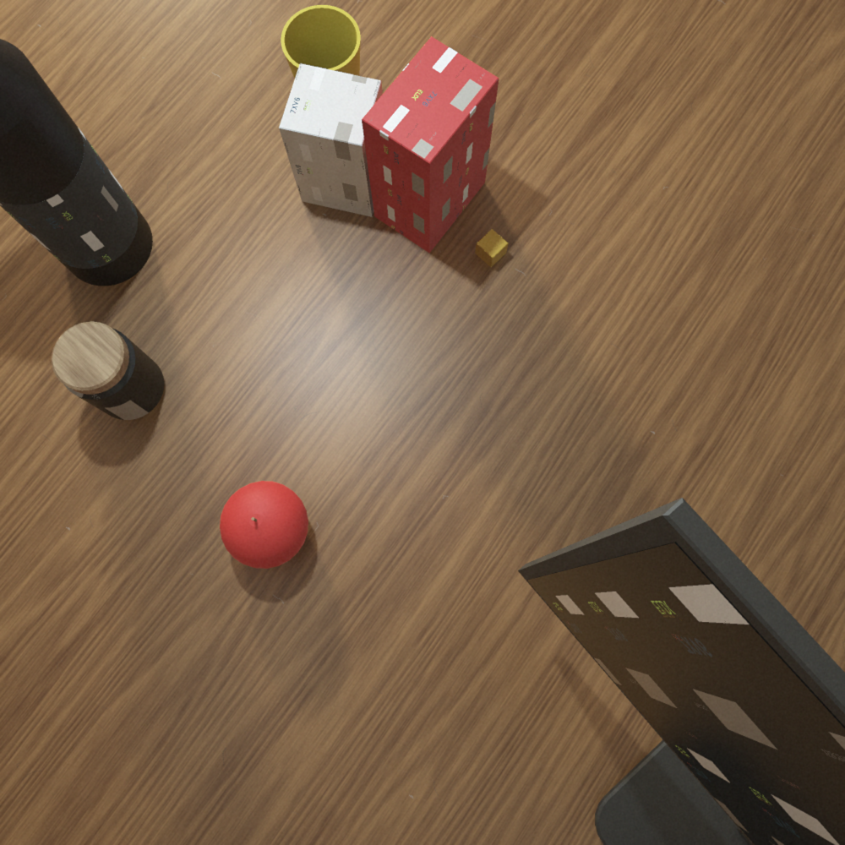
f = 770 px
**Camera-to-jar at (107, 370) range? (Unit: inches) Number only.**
24.5

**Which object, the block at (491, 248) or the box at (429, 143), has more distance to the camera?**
block

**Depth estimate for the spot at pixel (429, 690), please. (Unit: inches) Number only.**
25.8

